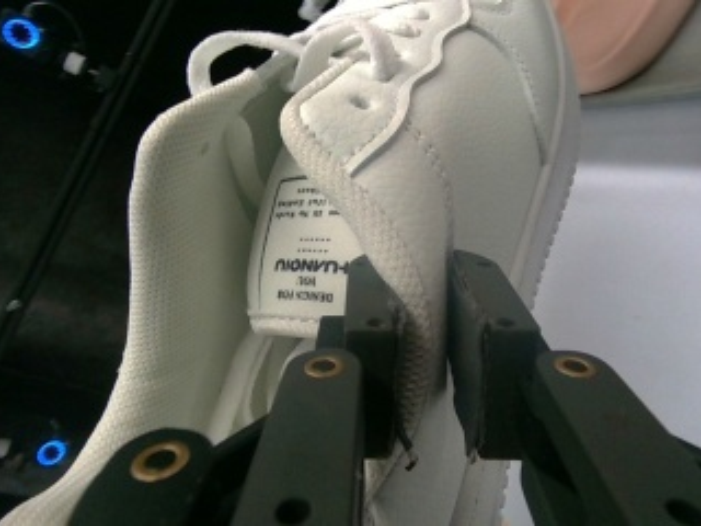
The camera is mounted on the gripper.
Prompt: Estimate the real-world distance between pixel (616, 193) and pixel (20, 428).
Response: 143.3 cm

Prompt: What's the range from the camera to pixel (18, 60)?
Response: 107.8 cm

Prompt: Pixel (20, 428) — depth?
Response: 122.6 cm

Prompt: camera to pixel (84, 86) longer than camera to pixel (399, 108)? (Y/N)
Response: Y

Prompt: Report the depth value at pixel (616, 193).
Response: 29.4 cm

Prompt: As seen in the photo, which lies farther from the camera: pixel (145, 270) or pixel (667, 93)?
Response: Pixel (667, 93)

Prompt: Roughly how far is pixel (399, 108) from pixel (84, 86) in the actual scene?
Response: 124.4 cm

